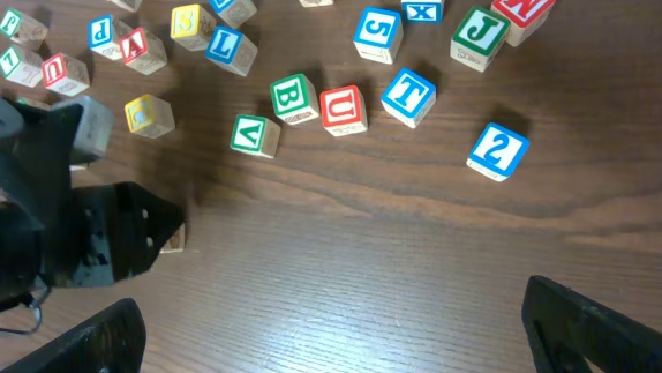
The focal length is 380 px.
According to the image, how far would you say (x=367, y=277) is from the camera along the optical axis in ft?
0.992

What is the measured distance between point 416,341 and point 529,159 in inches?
6.28

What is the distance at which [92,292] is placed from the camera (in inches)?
14.80

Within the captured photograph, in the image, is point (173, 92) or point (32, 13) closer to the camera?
point (173, 92)

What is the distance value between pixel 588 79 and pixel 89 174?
1.531ft

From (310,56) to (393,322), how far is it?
0.775ft

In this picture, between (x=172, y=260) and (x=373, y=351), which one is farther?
(x=172, y=260)

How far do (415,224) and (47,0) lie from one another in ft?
1.646

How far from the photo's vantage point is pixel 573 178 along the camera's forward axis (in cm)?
26.9

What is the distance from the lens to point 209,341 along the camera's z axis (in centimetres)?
33.5

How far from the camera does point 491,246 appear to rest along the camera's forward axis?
27.9 centimetres

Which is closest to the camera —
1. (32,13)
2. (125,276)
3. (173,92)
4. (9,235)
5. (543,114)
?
(9,235)

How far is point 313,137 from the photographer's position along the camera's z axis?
32.6 centimetres

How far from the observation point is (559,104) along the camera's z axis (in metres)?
0.276

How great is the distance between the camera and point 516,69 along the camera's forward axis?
28.6 centimetres

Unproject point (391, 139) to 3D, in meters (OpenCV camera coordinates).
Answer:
(0.049, -0.039, 0.307)

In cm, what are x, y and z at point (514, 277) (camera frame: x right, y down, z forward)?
(13.3, 6.6, 27.3)

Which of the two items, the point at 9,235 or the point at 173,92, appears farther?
the point at 173,92

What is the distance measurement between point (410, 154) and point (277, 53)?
6.08 inches

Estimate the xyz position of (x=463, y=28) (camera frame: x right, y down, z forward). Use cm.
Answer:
(9.5, -11.4, 26.9)

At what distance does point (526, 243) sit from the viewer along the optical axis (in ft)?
0.897

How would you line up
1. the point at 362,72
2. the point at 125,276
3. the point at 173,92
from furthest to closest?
the point at 173,92 → the point at 362,72 → the point at 125,276

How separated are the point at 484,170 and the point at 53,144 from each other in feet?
0.929
